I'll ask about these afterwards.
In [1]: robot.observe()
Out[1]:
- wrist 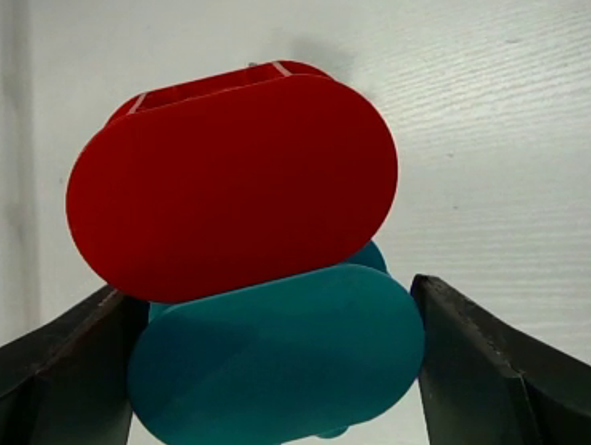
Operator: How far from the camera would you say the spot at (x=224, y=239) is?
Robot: The spot at (x=224, y=239) sits about 12.1 centimeters away.
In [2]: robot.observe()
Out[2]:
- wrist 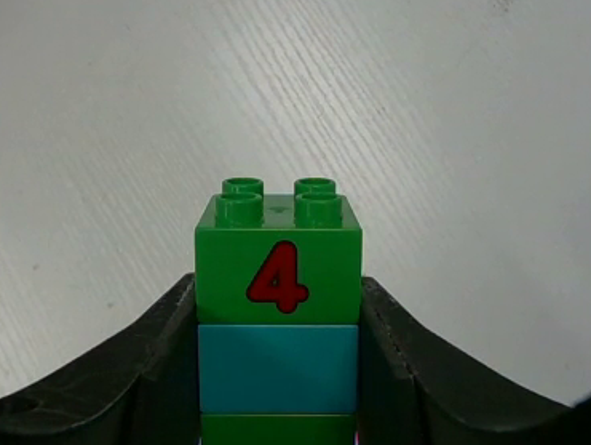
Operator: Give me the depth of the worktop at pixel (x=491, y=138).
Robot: Maybe 30.2 centimeters.
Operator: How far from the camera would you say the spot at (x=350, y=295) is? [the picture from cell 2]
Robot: Roughly 12.2 centimeters.
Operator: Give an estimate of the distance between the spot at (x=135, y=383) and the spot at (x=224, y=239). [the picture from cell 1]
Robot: It comes to 3.4 centimeters.
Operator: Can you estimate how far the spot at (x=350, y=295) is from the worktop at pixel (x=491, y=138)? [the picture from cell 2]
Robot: That's roughly 20.5 centimeters.
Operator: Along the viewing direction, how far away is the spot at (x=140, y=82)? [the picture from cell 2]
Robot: It's roughly 30.3 centimeters from the lens.
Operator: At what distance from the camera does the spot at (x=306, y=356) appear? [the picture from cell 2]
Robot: Maybe 12.4 centimeters.
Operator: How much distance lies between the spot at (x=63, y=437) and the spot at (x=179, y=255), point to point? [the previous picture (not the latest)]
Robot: About 3.9 centimeters, straight-line.
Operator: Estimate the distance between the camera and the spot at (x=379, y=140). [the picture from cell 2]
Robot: It's roughly 30.1 centimeters from the lens.
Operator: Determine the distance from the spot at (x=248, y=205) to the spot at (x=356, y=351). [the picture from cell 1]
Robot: Best guess: 3.8 centimeters.
